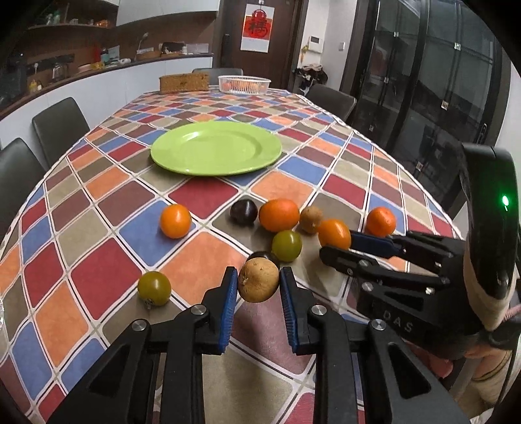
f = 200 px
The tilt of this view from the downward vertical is 48°.
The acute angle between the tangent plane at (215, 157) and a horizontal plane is 1°.
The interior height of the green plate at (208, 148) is 1.5 centimeters.
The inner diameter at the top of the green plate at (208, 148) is 19.3 centimeters.
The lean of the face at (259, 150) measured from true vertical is 67°.
